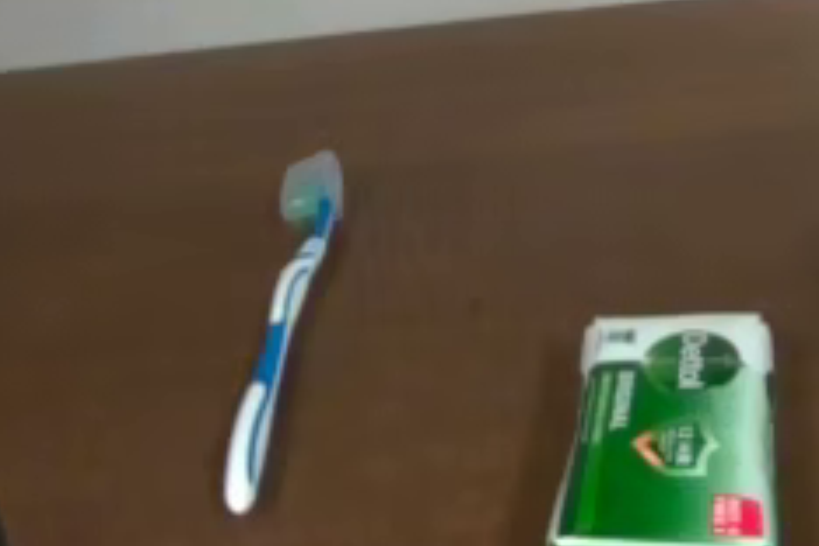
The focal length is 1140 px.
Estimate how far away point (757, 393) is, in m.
0.31
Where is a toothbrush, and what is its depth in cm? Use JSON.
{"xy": [313, 194], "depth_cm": 46.3}
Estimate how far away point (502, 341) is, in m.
0.39
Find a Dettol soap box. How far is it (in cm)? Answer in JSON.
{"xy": [663, 523], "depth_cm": 28.0}
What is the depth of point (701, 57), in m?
0.56
